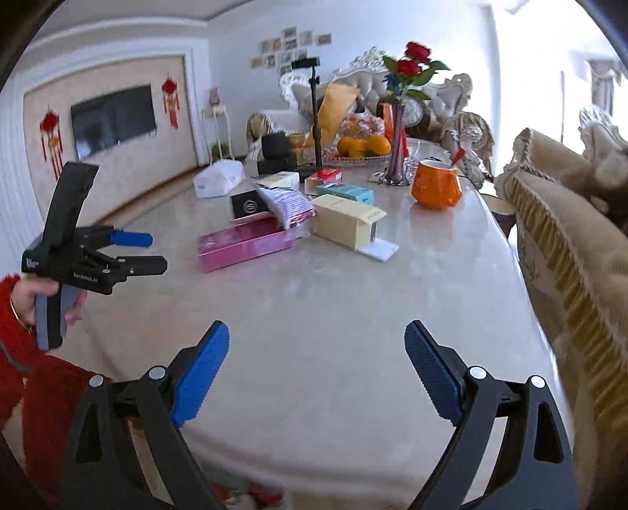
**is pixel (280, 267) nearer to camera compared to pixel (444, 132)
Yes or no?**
Yes

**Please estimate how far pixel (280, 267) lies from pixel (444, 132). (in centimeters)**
144.4 centimeters

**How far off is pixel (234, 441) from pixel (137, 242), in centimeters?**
25.5 centimeters

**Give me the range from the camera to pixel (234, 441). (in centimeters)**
12.5 centimeters

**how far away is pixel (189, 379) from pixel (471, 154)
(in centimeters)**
151.8 centimeters

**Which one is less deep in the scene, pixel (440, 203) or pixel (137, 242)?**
Pixel (137, 242)

